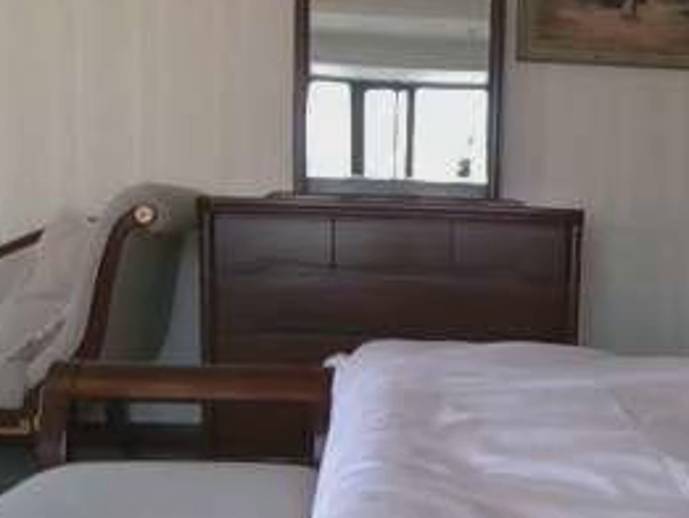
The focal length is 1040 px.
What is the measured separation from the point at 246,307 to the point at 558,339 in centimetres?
95.4

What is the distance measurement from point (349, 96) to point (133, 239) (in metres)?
0.982

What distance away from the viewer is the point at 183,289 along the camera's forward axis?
3.643 meters

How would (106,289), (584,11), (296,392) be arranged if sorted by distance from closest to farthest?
(296,392) < (106,289) < (584,11)

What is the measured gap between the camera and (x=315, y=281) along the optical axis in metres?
3.227

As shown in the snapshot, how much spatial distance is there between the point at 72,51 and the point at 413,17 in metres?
1.134

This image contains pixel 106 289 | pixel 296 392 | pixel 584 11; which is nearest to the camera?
pixel 296 392

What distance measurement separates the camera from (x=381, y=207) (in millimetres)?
3211

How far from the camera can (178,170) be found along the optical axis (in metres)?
3.748

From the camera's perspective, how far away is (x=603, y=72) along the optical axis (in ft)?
11.906

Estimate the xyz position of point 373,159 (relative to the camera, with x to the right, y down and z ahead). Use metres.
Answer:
(0.111, -0.334, 3.672)

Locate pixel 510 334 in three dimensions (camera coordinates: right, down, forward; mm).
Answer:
(515, 231, 3194)

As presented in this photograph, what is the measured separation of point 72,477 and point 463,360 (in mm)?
595

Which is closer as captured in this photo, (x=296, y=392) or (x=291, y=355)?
(x=296, y=392)

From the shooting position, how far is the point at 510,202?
349.9 cm

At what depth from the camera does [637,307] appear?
3.644 metres

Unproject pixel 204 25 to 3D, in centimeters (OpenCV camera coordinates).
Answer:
(-44.6, -76.9, 372.7)

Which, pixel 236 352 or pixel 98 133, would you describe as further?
pixel 98 133

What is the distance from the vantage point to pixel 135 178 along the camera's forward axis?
148.11 inches

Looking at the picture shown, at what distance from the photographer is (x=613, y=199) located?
11.945 ft

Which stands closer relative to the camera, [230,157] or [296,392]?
[296,392]

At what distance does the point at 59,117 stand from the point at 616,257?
195.1cm

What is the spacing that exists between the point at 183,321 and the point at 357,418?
8.129ft
